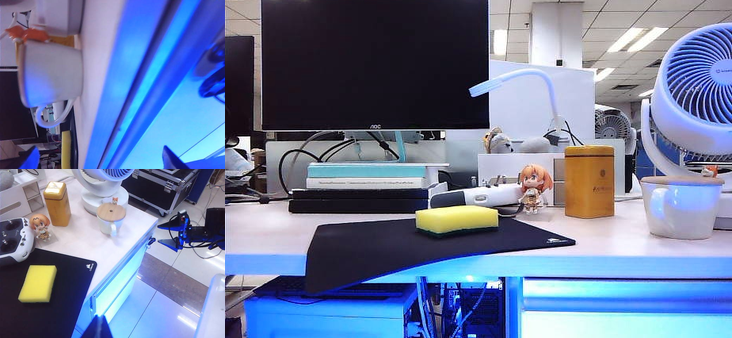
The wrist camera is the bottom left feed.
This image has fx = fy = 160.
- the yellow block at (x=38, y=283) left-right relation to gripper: left
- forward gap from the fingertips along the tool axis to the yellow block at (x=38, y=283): 26.0 cm
